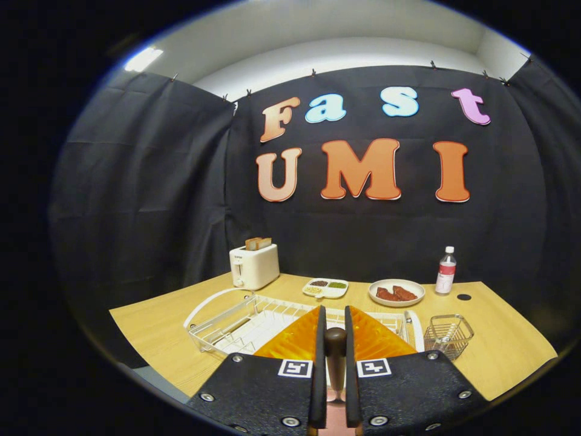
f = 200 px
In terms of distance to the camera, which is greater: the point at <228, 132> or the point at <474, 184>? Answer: the point at <228, 132>
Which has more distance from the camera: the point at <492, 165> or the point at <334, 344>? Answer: the point at <492, 165>
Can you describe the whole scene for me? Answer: A gripper reaches over a light wooden table set with a white toaster holding bread, a white wire rack, a divided dish, a plate of reddish-brown food, a bottle and a small wire basket. Black curtains hang around the table, and colourful letters on them spell "Fast UMI". The gripper has orange and black fingers and seems to be holding something with a brown, rounded end.
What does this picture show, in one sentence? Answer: A gripper with orange and black fingers works over a wooden table of kitchen items, in front of a black curtain with the words "Fast UMI" on it.
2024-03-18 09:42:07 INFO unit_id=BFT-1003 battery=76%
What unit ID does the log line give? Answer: BFT-1003
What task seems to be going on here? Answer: Handling a brown-ended object near a dish rack
